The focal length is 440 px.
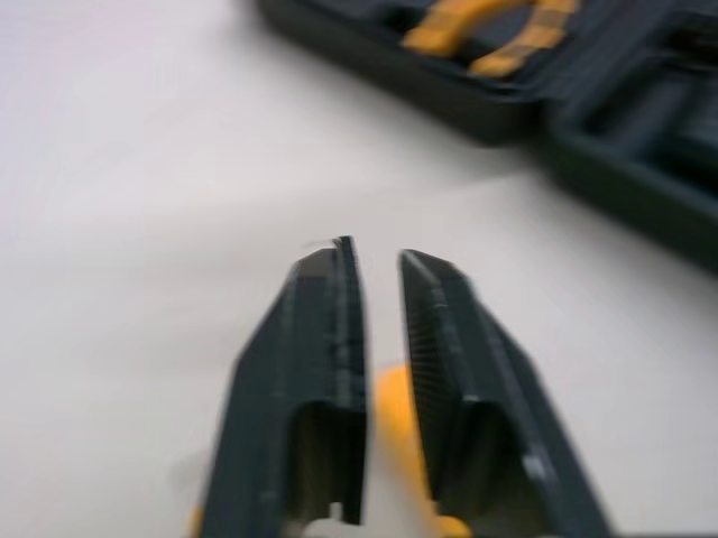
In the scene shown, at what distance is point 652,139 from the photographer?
0.156 meters

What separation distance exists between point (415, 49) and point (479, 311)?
0.514ft

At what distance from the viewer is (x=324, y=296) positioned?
72 millimetres

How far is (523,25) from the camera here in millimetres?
199

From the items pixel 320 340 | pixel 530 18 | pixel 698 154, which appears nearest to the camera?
pixel 320 340

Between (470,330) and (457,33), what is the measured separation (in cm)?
17.4

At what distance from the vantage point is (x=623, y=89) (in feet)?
0.560

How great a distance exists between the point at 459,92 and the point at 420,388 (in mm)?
141

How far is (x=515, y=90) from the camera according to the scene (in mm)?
170

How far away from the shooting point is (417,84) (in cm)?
19.2

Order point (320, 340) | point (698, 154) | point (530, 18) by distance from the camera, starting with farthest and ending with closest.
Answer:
point (530, 18) → point (698, 154) → point (320, 340)

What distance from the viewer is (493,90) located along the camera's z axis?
0.172 meters

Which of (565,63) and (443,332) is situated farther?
(565,63)

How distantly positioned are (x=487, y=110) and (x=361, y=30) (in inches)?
2.92

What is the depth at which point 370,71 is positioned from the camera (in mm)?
211

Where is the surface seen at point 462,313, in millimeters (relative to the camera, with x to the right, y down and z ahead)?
(16, 7, 69)

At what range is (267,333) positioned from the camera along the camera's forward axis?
0.066 m

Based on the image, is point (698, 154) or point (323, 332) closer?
point (323, 332)

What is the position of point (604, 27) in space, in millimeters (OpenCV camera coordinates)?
(105, -102, 187)

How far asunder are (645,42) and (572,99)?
5.0 cm

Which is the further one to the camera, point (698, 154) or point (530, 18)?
point (530, 18)

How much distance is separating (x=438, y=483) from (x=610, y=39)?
196 mm

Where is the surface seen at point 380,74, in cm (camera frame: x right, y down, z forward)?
(1.1, -9.0, 20.6)
